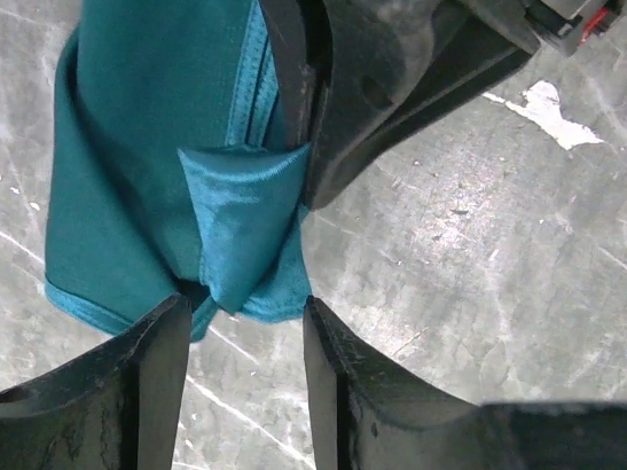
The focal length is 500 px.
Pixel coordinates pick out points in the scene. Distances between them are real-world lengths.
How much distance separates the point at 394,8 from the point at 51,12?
0.561 ft

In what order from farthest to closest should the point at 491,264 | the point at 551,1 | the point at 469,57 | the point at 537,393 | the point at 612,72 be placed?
the point at 537,393, the point at 491,264, the point at 612,72, the point at 469,57, the point at 551,1

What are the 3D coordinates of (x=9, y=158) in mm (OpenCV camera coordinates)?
(-128, -32, 197)

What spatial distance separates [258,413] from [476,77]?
0.581ft

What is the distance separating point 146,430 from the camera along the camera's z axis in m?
0.096

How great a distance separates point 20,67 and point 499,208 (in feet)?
0.647

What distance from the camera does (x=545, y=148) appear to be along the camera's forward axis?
0.195 metres

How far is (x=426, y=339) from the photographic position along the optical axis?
0.730 ft

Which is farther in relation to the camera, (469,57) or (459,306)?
(459,306)

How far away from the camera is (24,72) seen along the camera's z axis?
0.186 meters

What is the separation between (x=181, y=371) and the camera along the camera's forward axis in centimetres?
13.9

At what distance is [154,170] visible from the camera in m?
0.185

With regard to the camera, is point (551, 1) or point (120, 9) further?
point (120, 9)

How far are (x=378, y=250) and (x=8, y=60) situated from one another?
0.167 m

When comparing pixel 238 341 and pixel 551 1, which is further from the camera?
pixel 238 341

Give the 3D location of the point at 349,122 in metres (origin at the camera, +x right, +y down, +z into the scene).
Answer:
(0.008, -0.026, 0.116)

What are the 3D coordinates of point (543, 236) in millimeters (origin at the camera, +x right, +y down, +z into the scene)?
(91, 1, 206)

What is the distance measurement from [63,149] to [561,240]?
0.648 feet

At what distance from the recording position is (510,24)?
0.095 meters

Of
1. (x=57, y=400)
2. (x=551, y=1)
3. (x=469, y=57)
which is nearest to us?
(x=57, y=400)

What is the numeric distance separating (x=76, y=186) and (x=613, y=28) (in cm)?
20.1

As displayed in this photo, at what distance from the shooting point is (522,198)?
202mm

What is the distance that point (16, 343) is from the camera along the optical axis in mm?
227
